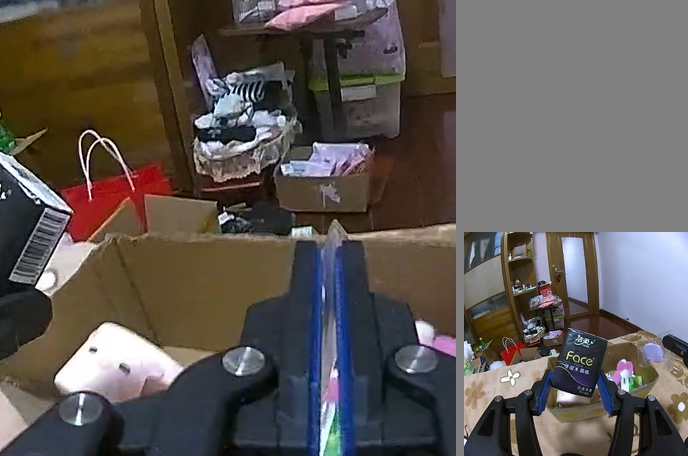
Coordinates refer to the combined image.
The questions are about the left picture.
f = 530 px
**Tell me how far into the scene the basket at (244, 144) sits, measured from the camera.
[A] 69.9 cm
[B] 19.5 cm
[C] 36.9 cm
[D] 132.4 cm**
D

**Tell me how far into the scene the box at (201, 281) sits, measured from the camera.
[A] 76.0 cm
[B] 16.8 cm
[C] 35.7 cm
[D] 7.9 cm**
C

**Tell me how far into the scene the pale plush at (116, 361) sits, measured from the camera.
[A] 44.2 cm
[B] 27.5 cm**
B

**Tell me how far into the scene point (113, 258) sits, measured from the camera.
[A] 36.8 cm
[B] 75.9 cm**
A

